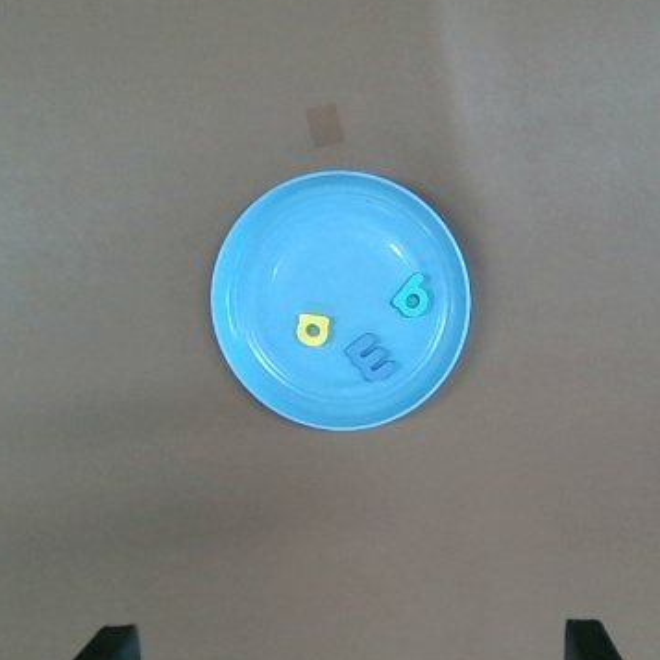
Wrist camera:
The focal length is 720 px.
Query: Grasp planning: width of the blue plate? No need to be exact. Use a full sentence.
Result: The real-world width of the blue plate is close to 20 cm.
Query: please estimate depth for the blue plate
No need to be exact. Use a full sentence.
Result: In camera coordinates, the blue plate has a depth of 56 cm.
